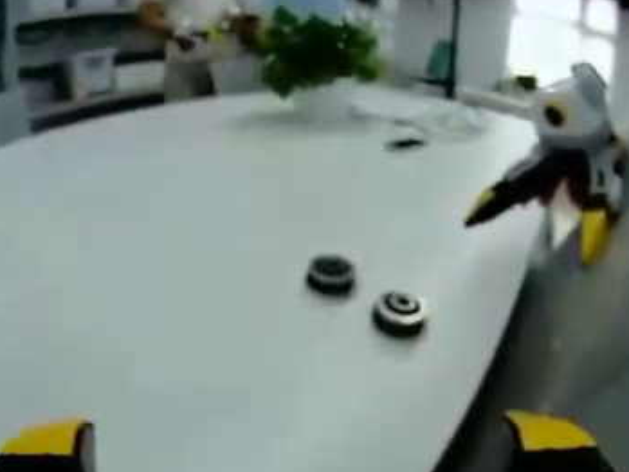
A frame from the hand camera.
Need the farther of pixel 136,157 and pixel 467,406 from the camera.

pixel 136,157

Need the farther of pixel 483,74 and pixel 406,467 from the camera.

pixel 483,74

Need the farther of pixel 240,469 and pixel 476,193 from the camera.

pixel 476,193

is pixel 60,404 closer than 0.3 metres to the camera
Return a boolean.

True

